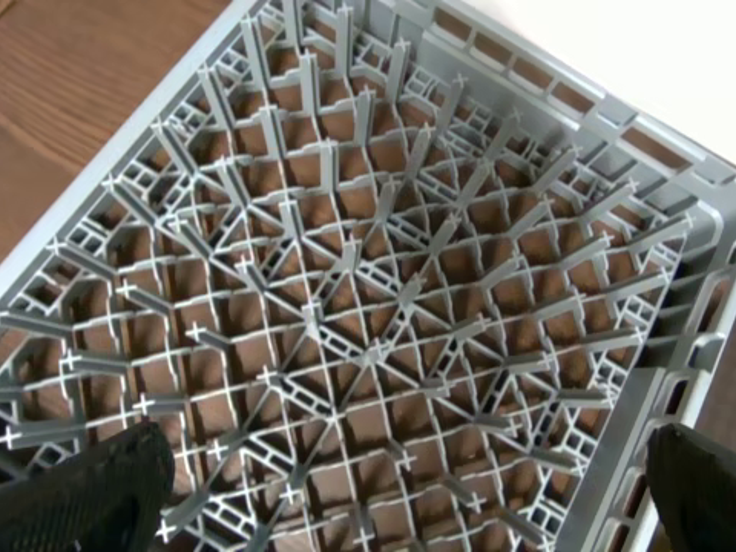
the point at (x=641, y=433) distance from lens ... 0.368 metres.
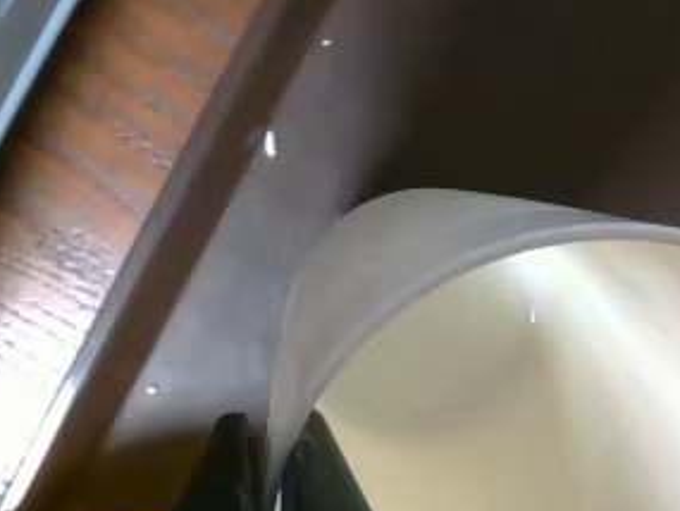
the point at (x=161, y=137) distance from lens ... 0.188 metres.
